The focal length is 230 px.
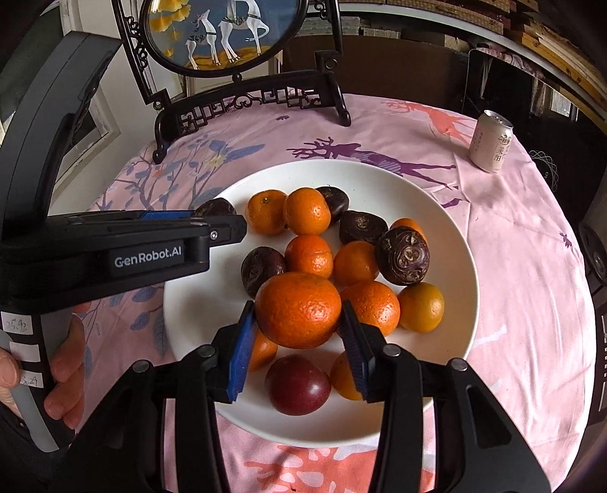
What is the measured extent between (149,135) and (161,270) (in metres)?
1.450

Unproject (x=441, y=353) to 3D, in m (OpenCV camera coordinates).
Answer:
(0.097, 0.073, 0.127)

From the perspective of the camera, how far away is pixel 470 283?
14.4cm

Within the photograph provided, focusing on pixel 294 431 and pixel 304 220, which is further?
pixel 304 220

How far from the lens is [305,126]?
36.9cm

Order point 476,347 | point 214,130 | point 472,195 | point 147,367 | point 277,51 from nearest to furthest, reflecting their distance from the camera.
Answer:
point 147,367
point 476,347
point 472,195
point 277,51
point 214,130

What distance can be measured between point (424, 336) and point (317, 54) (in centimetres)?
45.1

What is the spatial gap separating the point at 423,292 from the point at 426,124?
1.245ft

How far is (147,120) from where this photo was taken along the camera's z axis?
98.9 cm

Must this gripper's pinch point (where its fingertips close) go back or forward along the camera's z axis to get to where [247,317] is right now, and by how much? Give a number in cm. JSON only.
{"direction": "back", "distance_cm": 2.7}

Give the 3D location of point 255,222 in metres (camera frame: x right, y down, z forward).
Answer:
(-0.040, -0.022, 0.204)

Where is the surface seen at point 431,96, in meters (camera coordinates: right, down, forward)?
(0.557, -0.645, 0.721)

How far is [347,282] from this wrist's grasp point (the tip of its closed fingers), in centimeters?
5.0

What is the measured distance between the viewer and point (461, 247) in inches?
6.37

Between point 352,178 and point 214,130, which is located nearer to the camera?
point 352,178

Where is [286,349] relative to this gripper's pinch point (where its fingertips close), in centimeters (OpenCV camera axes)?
(-1.1, 3.8, 3.2)

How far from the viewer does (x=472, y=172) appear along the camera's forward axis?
0.866 feet

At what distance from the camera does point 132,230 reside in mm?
58

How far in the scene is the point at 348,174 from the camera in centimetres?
23.5

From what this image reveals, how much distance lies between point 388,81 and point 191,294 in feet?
3.472

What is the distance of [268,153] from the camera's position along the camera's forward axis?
31.9 centimetres

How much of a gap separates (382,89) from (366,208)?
913 millimetres

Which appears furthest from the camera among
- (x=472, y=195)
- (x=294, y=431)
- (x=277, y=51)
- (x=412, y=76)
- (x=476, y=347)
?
(x=412, y=76)

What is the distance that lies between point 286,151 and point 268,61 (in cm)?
94.4

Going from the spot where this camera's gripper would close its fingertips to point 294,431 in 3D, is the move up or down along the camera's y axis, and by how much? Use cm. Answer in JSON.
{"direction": "down", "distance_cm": 7.4}

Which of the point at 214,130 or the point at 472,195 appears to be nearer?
the point at 472,195

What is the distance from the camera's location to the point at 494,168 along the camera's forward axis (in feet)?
0.826
